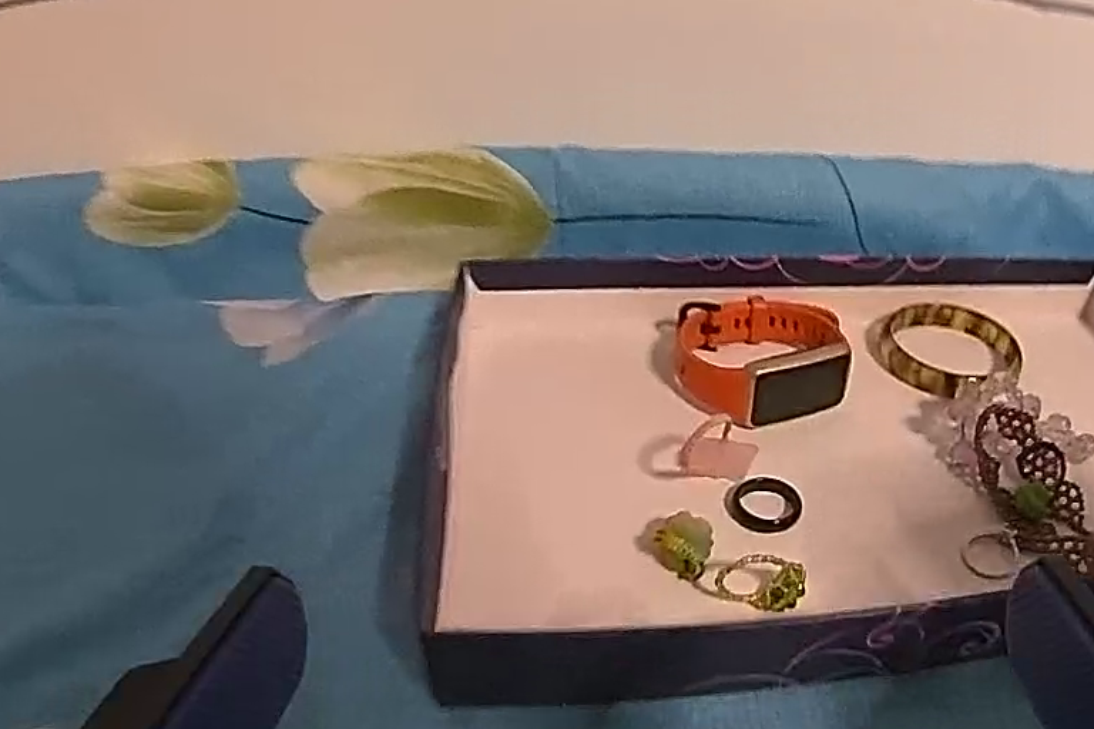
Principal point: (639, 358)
Question: in camera coordinates (x right, y down, z forward), what is the position of the orange smartwatch? use cm.
Answer: (4.8, 2.2, 30.5)

